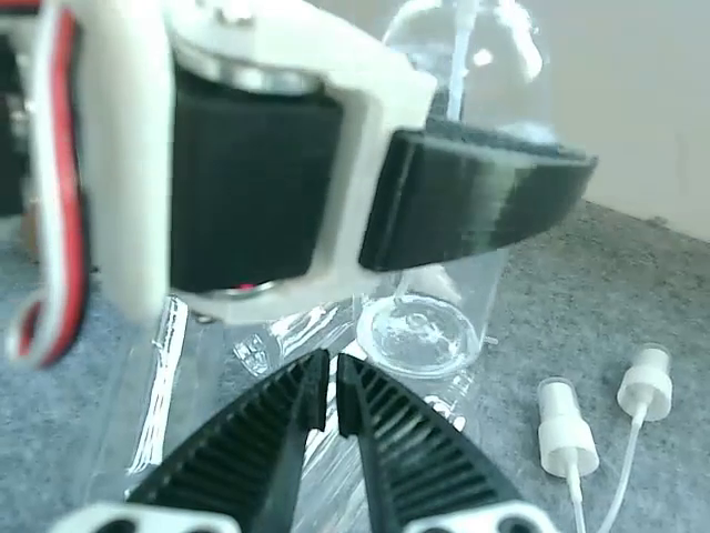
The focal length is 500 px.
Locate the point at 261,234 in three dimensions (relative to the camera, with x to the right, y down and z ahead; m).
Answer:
(-0.015, -0.005, 0.072)

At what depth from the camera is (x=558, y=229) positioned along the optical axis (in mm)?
375

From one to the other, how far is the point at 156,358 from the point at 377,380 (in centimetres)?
16.2

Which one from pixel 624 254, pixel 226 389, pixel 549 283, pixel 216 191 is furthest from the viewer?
pixel 624 254

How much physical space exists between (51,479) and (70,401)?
0.116 ft

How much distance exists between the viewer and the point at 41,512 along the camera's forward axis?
7.08 inches

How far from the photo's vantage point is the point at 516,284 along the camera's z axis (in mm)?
318

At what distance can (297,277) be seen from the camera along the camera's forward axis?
80 millimetres

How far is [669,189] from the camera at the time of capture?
1.265 feet

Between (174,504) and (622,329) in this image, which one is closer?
(174,504)

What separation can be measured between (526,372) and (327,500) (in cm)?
12.4

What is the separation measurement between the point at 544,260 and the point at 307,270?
29.3 cm

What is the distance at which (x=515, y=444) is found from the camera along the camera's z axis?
22.8 centimetres

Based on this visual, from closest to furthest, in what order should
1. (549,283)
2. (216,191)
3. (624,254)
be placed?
1. (216,191)
2. (549,283)
3. (624,254)

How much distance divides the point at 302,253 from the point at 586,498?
19.7cm

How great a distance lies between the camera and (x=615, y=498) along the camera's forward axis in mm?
212

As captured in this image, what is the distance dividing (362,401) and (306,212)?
50mm

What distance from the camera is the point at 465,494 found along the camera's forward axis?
8.1cm

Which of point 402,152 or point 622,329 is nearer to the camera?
point 402,152

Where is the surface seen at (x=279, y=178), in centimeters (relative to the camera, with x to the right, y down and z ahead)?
(-1.2, -1.2, 6.8)

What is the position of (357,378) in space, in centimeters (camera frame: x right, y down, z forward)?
(-0.2, 2.6, 11.6)

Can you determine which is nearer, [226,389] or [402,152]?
[402,152]

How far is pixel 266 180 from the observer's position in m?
0.07
